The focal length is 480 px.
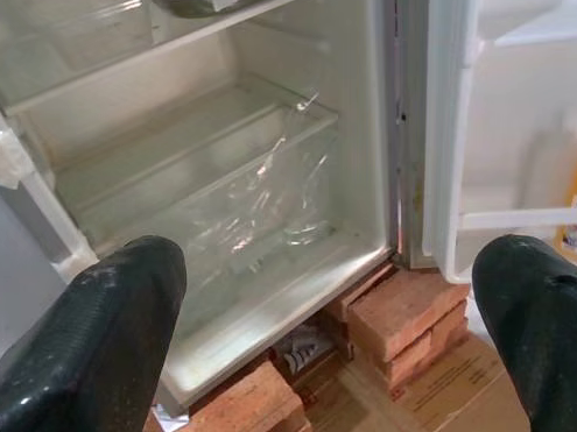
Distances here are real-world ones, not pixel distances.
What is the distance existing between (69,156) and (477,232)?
2.113ft

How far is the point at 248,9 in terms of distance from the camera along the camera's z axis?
542 millimetres

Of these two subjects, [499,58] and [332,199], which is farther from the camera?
[332,199]

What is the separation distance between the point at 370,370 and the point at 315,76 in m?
0.526

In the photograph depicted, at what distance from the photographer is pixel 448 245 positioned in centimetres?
71.6

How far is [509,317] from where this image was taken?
0.281 ft

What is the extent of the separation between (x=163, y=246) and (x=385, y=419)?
840 millimetres

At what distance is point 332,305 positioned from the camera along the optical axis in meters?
0.842

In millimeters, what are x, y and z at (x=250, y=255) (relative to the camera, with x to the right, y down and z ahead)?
(-60, 64, 754)

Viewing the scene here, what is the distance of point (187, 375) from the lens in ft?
2.276

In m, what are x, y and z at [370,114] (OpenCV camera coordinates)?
(0.111, -0.137, 0.650)

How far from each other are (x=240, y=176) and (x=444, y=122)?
280 millimetres

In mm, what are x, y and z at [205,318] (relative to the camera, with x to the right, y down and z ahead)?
(-131, 164, 755)

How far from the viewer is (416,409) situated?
2.734 ft

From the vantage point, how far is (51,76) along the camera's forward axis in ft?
1.663

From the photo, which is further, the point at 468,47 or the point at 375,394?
the point at 375,394

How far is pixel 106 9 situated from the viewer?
0.578 m

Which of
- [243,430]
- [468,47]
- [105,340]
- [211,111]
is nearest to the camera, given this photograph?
[105,340]

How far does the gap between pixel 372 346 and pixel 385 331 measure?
50 mm

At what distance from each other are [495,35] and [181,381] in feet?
1.993

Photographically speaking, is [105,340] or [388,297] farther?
[388,297]

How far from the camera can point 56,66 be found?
20.13 inches

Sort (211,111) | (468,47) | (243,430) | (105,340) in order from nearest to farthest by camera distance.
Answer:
1. (105,340)
2. (468,47)
3. (243,430)
4. (211,111)
